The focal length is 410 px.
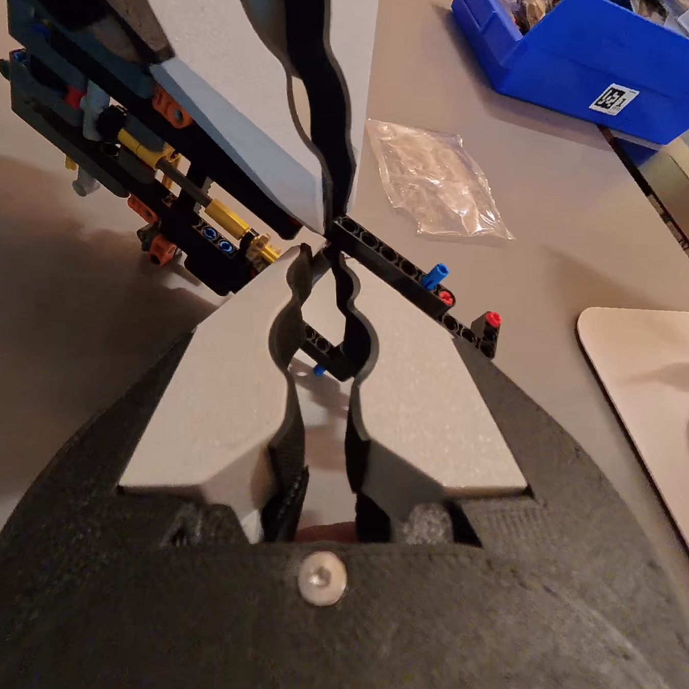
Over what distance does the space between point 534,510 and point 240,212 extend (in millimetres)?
188

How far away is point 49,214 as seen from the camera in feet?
0.562

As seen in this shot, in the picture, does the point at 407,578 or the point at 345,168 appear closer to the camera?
the point at 407,578

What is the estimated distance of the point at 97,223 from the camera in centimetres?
17.8

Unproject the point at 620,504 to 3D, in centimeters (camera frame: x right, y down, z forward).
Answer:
(4.1, 2.3, 6.7)

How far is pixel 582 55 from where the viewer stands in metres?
0.372

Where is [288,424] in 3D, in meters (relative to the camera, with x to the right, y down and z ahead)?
(-0.010, 0.013, 0.075)

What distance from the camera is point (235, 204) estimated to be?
0.677 feet

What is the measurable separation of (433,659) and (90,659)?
3.6cm

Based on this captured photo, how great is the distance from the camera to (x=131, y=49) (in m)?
0.078

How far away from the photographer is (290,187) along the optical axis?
0.360ft

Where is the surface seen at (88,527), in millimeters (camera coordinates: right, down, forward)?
(-37, 25, 60)

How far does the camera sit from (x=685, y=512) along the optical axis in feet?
0.752

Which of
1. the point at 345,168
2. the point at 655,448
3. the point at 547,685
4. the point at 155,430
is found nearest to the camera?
the point at 547,685

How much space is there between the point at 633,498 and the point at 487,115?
33.1cm

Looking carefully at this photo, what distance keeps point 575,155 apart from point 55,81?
44.3cm

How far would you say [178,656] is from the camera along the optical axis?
4.7 centimetres

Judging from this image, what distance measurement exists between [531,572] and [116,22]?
0.381 feet

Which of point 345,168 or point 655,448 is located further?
point 655,448

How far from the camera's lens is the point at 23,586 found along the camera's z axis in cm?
5.4

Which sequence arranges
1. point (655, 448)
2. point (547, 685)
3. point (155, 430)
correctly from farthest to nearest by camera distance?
1. point (655, 448)
2. point (155, 430)
3. point (547, 685)

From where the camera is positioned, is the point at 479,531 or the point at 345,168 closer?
the point at 479,531

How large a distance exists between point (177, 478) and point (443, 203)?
262 millimetres
